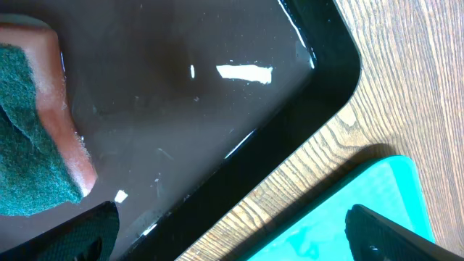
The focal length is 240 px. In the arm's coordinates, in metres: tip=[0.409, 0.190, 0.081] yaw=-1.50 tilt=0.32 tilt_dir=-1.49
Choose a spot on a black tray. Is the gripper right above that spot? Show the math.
Black tray: pixel (217, 130)
Spot straight below the gripper: (194, 129)
Offset right in the picture ≈ 0.017 m
Offset up in the picture ≈ -0.003 m
Picture right, in the arm's axes = (cos(yaw), sin(yaw)) = (cos(-1.50), sin(-1.50)) = (0.071, -0.997)
Picture up, in the arm's axes = (-sin(yaw), cos(yaw)) = (0.997, 0.071)
Move = offset right × picture right + offset up × picture up = 0.017 × (0.071, -0.997) + (-0.003) × (0.997, 0.071) = (-0.002, -0.017) m
Target = tip + move = (0.409, 0.190) + (-0.002, -0.017) = (0.407, 0.173) m
Length of the move = √((-0.002)² + (-0.017)²) = 0.017 m
Lined up (within 0.02 m)? 0.017 < 0.02, so yes
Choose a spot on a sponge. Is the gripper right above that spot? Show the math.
Sponge: pixel (30, 145)
Spot straight below the gripper: (194, 129)
Offset right in the picture ≈ -0.086 m
Offset up in the picture ≈ 0.014 m (as if seen from straight overhead; perspective puts the point's pixel below the landing spot)
Picture right, in the arm's axes = (cos(yaw), sin(yaw)) = (cos(-1.50), sin(-1.50)) = (0.071, -0.997)
Picture up, in the arm's axes = (-sin(yaw), cos(yaw)) = (0.997, 0.071)
Move = offset right × picture right + offset up × picture up = -0.086 × (0.071, -0.997) + 0.014 × (0.997, 0.071) = (0.008, 0.087) m
Target = tip + move = (0.409, 0.190) + (0.008, 0.087) = (0.417, 0.277) m
Length of the move = √(0.008² + 0.087²) = 0.087 m
Lined up (within 0.02 m)? 0.087 ≥ 0.02, so no
